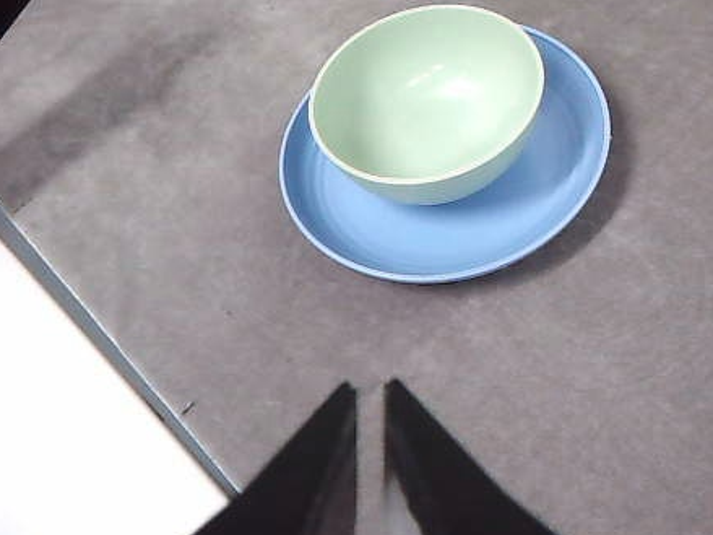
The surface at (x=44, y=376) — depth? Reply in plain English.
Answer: The z-distance from the camera to the surface at (x=44, y=376) is 44.7 centimetres.
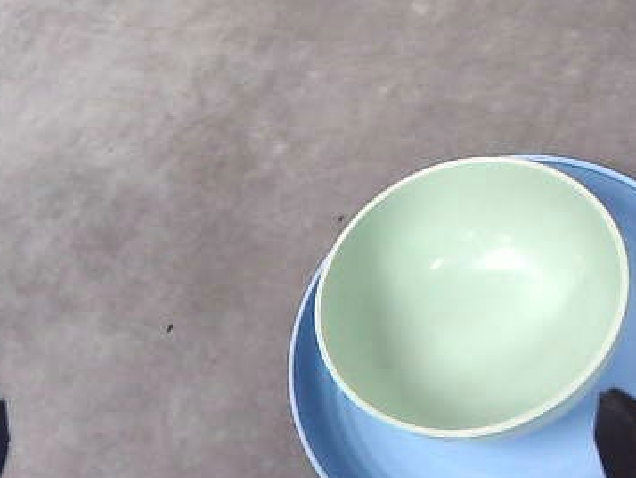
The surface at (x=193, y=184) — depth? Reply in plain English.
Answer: The z-distance from the camera to the surface at (x=193, y=184) is 53.5 centimetres.
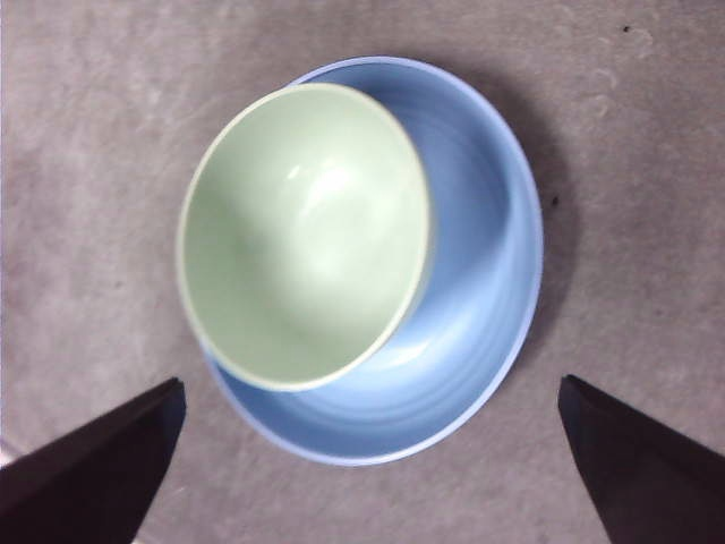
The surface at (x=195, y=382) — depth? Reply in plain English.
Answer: The z-distance from the camera to the surface at (x=195, y=382) is 32.6 centimetres.
